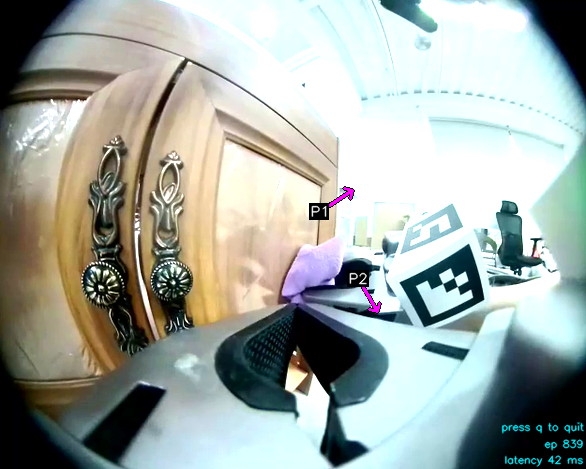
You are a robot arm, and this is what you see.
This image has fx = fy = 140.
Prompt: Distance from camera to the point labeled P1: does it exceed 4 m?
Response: No

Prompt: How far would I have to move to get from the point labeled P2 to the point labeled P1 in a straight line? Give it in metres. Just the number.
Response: 2.35

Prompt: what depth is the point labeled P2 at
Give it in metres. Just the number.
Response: 0.10

